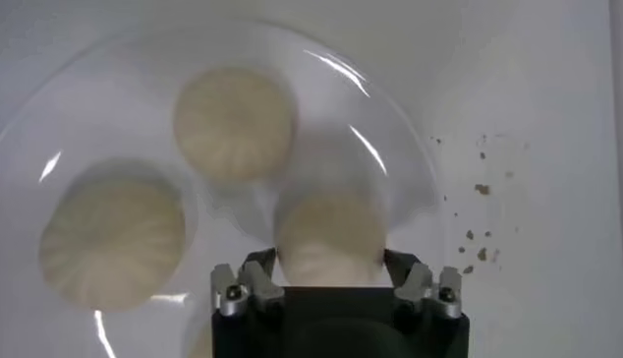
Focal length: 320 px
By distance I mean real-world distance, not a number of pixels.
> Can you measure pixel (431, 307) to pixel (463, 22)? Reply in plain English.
It comes to 25.7 centimetres.
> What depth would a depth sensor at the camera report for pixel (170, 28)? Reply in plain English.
I'd say 24.2 centimetres.
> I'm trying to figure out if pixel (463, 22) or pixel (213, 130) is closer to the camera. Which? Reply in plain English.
That would be pixel (213, 130).
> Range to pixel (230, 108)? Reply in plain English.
The camera is 22.4 centimetres from pixel (230, 108).
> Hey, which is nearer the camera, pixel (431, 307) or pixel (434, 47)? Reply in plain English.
Pixel (431, 307), by the look of it.
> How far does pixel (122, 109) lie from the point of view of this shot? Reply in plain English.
Pixel (122, 109) sits about 21.6 centimetres away.
